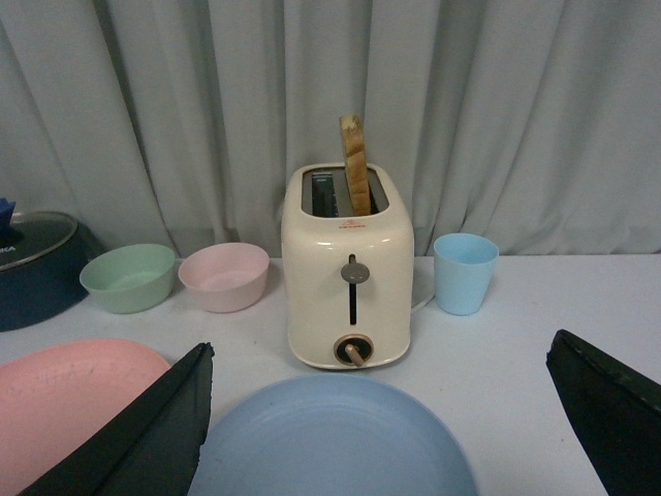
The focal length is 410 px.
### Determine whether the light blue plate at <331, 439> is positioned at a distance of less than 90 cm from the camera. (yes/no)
Yes.

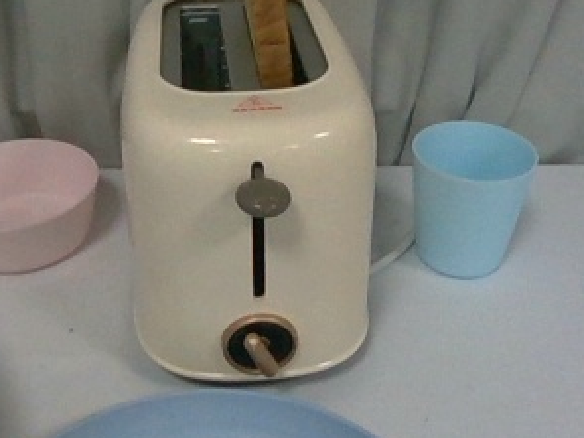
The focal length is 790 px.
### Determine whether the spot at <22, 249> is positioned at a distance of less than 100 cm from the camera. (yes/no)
Yes.

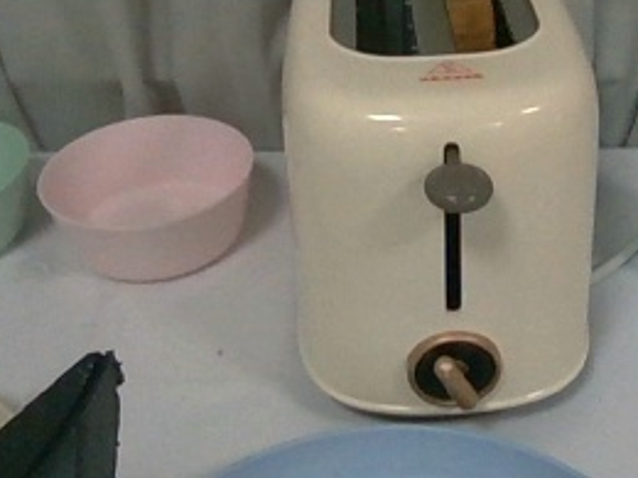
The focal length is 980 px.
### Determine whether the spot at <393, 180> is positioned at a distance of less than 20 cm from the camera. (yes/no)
No.

